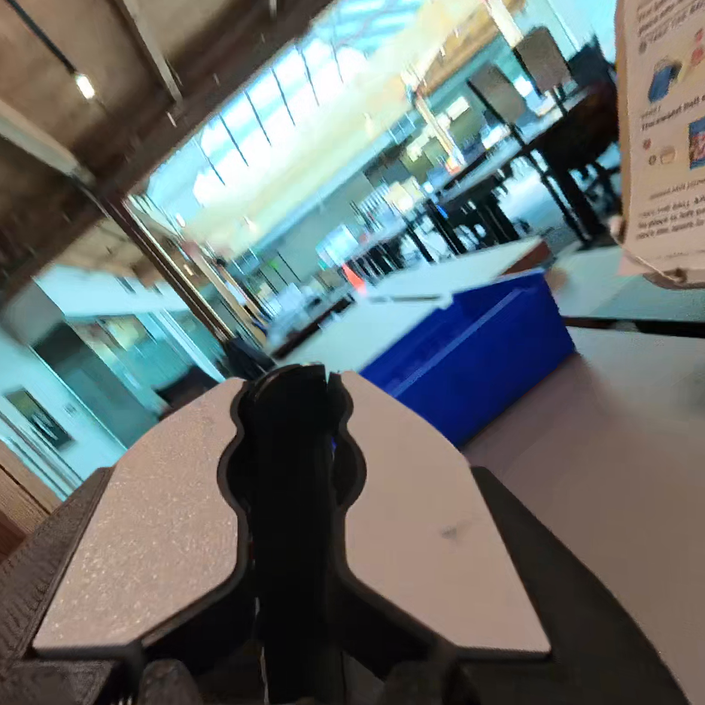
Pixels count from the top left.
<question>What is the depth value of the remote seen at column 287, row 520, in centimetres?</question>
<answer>Approximately 11.6 cm.</answer>
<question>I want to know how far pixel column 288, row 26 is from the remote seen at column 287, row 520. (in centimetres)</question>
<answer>Around 602.8 cm, point to point.</answer>
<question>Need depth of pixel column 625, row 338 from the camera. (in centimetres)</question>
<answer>55.5 cm from the camera.</answer>
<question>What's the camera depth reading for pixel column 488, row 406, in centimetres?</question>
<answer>Somewhere near 56.1 cm.</answer>
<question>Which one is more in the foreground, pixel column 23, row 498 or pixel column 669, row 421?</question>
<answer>Pretty sure it's pixel column 669, row 421.</answer>
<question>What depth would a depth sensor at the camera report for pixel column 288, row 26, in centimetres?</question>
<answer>Depth: 517.7 cm.</answer>
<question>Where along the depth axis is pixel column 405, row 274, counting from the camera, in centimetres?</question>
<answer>Roughly 187.4 cm.</answer>
